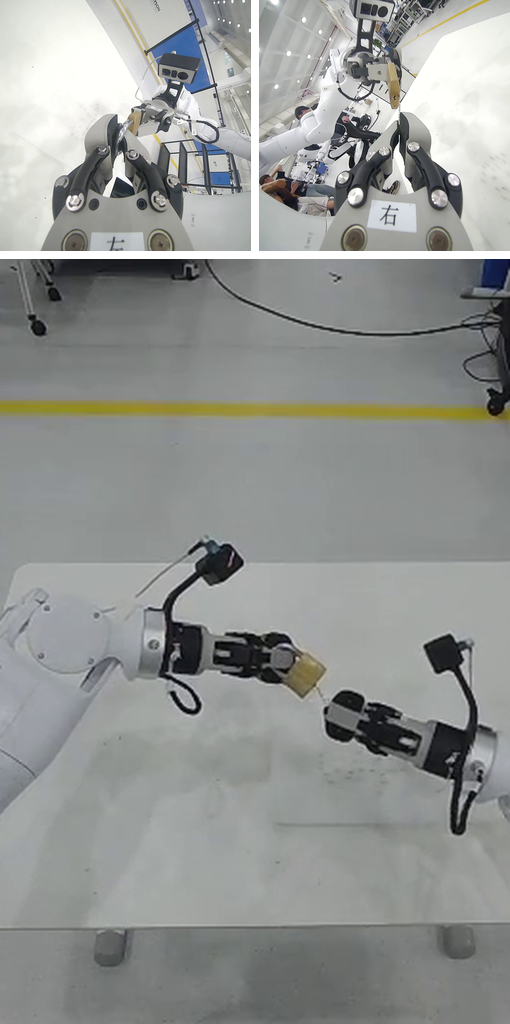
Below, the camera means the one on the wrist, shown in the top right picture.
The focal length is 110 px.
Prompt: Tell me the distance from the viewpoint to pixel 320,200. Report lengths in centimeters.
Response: About 136.4 centimeters

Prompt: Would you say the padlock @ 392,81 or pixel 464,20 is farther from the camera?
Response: Pixel 464,20

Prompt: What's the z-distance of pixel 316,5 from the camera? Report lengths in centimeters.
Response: About 372.5 centimeters

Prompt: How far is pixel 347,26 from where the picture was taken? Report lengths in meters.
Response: About 5.076 meters

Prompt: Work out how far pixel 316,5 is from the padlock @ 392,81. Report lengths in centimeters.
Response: About 616.0 centimeters

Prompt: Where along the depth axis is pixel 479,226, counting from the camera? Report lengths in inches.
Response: About 6.4 inches

